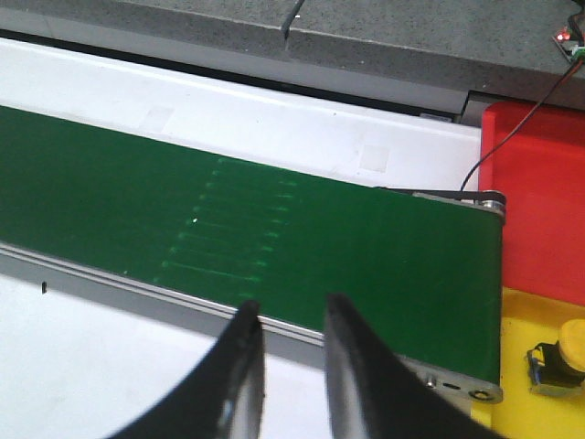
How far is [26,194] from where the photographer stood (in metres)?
0.41

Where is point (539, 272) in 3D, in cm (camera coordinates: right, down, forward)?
(23.8, 6.0, 43.2)

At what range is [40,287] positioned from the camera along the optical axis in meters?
0.43

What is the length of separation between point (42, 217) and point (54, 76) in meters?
0.32

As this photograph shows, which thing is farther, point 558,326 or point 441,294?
point 558,326

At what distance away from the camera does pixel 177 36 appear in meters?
0.58

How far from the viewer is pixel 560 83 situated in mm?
469

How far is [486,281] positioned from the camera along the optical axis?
1.141 feet

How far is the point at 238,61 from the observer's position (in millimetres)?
594

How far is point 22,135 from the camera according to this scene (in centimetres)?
45.4

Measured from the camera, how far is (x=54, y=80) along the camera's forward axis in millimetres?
621

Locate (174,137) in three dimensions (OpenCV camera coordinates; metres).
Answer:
(-0.143, -0.088, 0.557)

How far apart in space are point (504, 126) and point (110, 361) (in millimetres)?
485

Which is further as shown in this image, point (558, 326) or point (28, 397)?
point (558, 326)

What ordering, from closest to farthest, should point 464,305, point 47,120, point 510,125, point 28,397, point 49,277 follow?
1. point 464,305
2. point 28,397
3. point 49,277
4. point 47,120
5. point 510,125

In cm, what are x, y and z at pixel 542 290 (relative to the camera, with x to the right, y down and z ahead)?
(21.5, 6.9, 38.6)

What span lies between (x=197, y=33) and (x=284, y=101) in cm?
13.6

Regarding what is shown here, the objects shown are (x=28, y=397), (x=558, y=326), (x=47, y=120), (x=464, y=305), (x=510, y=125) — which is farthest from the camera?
(x=510, y=125)

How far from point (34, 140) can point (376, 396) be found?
473 millimetres

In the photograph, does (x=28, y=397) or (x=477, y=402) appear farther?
(x=28, y=397)

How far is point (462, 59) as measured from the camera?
48.9 centimetres

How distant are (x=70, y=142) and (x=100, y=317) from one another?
175mm

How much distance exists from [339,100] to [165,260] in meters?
0.34
